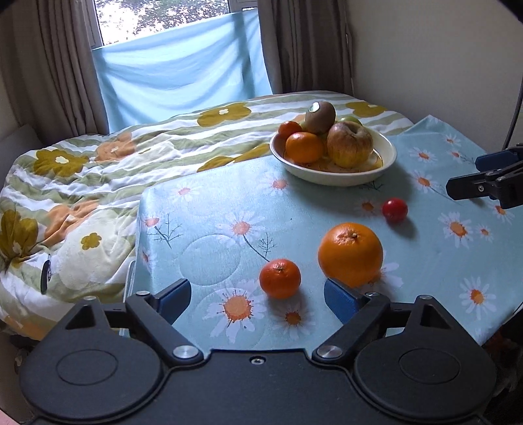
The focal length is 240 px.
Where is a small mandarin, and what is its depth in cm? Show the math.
Location: (279, 279)
Endpoints: (259, 279), (301, 279)
Size in pixels = 301 - 259 = 42 px
Actual size ≈ 3.6 cm
Distance = focal length × actual size / size in pixels = 240 × 3.6 / 42 = 20.6 cm
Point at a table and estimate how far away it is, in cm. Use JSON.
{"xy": [203, 229], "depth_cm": 29.3}
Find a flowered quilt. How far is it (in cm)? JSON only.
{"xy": [98, 182], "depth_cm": 83.6}
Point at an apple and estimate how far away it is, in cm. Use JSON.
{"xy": [349, 144], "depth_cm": 29.5}
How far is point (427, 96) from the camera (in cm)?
81.0
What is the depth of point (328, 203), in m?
0.30
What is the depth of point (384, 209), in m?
0.26
